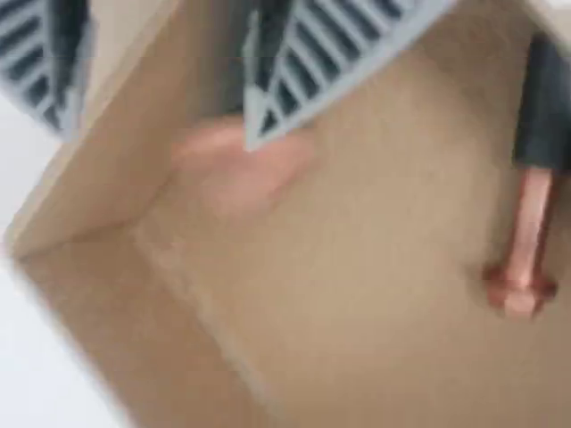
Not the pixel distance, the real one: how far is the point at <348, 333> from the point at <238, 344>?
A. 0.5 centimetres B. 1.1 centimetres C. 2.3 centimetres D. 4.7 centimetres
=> D.
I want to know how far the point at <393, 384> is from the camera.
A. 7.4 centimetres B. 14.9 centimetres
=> B.
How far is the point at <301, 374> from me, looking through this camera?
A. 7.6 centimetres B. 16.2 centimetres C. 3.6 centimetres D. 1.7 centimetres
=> B.
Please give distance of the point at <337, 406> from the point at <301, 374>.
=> 1.8 centimetres
